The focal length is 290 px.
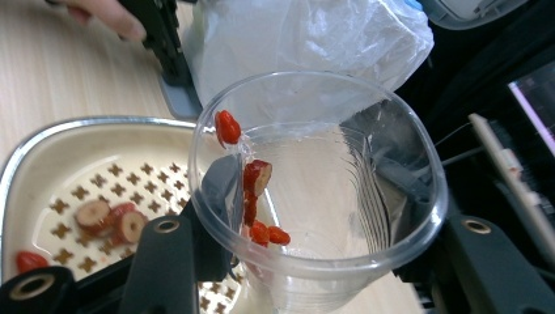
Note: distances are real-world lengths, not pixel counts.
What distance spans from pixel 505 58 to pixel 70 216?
2196 millimetres

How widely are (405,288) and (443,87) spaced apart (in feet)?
6.311

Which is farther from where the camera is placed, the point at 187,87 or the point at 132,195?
the point at 187,87

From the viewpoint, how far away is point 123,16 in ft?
0.814

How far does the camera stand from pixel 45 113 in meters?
0.248

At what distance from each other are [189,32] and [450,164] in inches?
71.97

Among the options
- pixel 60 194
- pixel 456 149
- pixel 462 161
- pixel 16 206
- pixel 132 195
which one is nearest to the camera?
pixel 16 206

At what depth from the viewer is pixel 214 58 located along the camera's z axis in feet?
0.880

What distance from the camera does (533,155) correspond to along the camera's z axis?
4.591ft

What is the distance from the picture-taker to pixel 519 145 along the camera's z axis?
1466 mm

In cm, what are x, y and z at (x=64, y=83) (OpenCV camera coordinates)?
(-20.4, -7.0, 27.1)

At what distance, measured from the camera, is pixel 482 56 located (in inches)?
69.65

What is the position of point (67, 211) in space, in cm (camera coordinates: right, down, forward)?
(-10.5, 2.7, 14.1)

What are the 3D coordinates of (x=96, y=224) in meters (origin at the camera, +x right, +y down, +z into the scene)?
(-0.089, 0.034, 0.140)

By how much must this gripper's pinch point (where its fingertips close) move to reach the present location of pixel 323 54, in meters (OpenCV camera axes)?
(0.029, -0.090, 0.118)

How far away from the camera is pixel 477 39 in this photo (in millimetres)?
1759

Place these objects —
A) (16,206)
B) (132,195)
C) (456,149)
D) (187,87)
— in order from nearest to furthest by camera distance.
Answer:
(16,206), (132,195), (187,87), (456,149)

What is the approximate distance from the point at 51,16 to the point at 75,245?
0.277m

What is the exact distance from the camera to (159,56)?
0.992ft

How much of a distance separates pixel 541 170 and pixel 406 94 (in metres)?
1.015

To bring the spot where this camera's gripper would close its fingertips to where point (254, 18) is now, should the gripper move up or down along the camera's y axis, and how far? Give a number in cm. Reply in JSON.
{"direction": "up", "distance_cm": 11.8}

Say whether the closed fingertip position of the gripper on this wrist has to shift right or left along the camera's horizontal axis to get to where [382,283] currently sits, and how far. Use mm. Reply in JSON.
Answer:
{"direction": "right", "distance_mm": 168}

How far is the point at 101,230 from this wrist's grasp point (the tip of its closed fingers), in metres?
0.105

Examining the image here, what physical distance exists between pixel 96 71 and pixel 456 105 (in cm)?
210.6

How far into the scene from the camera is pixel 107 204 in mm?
147

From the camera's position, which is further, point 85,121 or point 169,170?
point 169,170

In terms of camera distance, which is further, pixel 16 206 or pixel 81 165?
pixel 81 165
